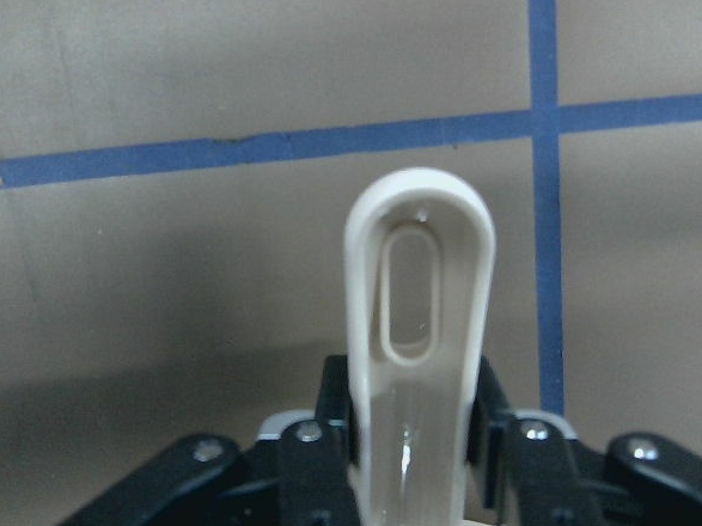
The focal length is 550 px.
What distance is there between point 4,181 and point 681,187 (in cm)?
24.3

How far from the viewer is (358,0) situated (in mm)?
188

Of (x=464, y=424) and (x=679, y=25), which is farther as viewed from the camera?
(x=679, y=25)

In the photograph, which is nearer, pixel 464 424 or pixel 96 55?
pixel 464 424

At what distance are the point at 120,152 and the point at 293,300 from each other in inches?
3.12

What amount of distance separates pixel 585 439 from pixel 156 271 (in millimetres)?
178

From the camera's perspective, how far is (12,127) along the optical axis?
7.53 inches

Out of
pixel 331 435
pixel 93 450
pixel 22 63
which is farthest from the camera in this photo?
pixel 93 450

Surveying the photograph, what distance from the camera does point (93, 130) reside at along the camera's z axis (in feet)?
0.631

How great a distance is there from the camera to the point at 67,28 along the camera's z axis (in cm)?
18.7

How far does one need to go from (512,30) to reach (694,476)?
0.153 metres

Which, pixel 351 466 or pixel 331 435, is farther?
pixel 351 466

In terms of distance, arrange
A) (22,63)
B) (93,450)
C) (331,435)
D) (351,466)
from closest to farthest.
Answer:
(331,435) < (351,466) < (22,63) < (93,450)

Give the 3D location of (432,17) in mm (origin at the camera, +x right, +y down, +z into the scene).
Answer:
(28, -85, 190)

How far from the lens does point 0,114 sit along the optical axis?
0.190 m

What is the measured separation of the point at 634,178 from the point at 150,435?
20.5 cm

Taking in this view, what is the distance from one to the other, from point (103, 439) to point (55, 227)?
0.264ft

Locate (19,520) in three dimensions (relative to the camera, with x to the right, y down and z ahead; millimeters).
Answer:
(-127, 99, 215)

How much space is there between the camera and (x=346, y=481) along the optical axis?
92mm

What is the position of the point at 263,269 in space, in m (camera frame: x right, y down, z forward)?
(-0.032, 0.002, 0.202)

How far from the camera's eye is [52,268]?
0.199 meters

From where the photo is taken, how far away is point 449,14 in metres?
0.190

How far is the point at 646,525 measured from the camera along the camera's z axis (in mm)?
100
